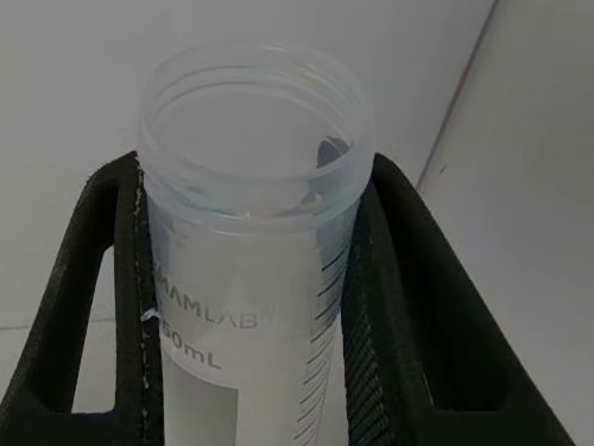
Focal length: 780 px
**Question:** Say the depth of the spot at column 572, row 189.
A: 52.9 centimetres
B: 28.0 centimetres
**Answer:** B

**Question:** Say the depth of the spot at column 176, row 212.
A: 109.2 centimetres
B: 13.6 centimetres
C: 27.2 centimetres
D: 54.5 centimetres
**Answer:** B

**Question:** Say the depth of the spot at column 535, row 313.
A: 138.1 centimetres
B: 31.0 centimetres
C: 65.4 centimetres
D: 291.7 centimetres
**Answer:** B

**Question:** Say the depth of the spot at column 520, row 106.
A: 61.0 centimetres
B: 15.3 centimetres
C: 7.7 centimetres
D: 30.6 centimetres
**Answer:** D

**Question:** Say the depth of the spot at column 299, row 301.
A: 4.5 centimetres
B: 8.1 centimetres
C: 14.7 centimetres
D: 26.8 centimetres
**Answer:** C

